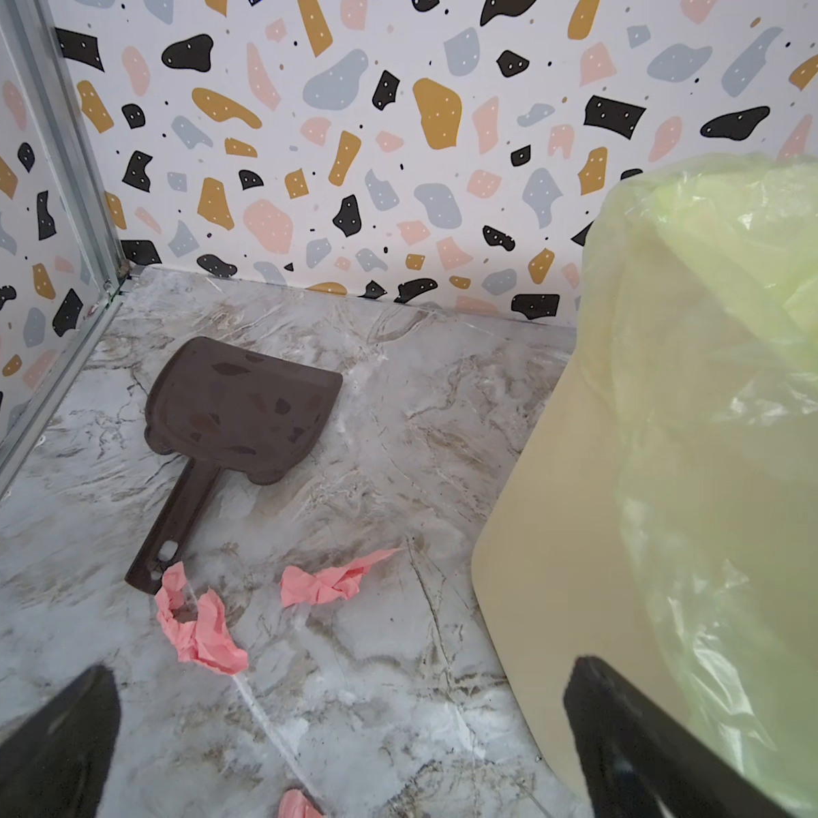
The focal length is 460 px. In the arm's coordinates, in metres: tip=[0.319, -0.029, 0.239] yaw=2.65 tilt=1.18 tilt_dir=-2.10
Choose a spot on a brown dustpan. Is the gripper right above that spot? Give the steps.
Brown dustpan: pixel (242, 410)
Going straight down, the gripper lands at: (305, 802)
Gap right in the picture ≈ -0.068 m
Gap up in the picture ≈ 0.269 m
Picture right, in the arm's axes = (cos(yaw), sin(yaw)) = (cos(2.65), sin(2.65)) = (-0.882, 0.472)
Picture up, in the arm's axes = (-sin(yaw), cos(yaw)) = (-0.472, -0.882)
Move = gap right · picture right + gap up · picture up = -0.068 · (-0.882, 0.472) + 0.269 · (-0.472, -0.882) = (-0.067, -0.269) m
Goal = tip + move = (0.319, -0.029) + (-0.067, -0.269) = (0.252, -0.298) m
Length of the move = √((-0.067)² + (-0.269)²) = 0.277 m
Lined up (within 0.02 m)? 0.277 ≥ 0.02, so no
